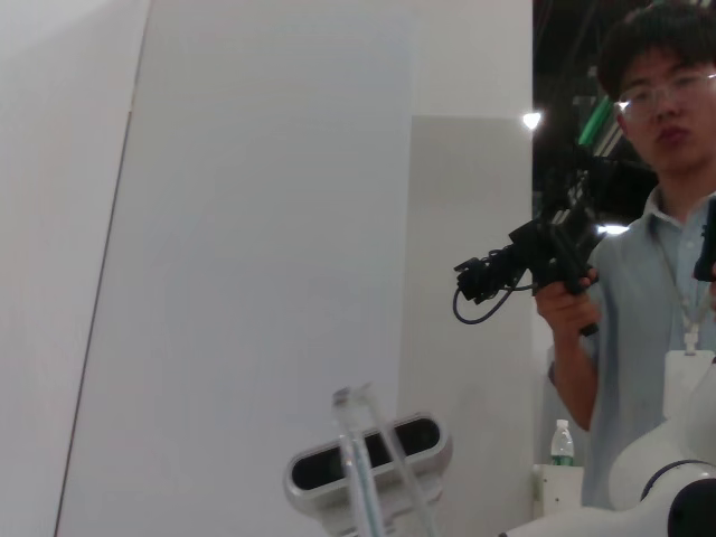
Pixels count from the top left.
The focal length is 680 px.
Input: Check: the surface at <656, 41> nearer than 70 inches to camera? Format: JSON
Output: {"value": true}
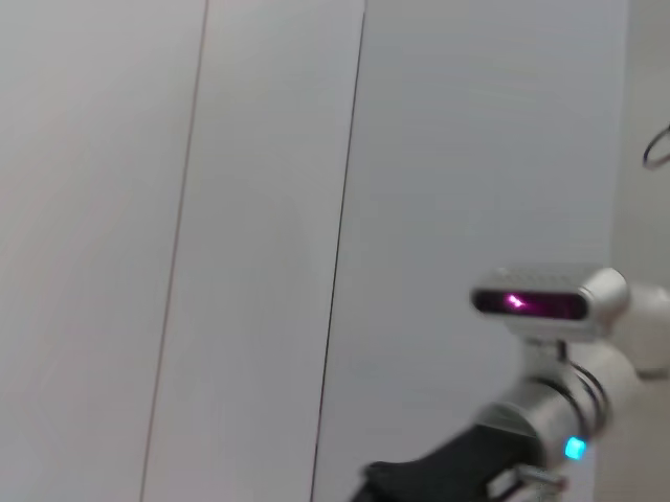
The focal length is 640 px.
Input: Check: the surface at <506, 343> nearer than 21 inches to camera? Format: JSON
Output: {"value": false}
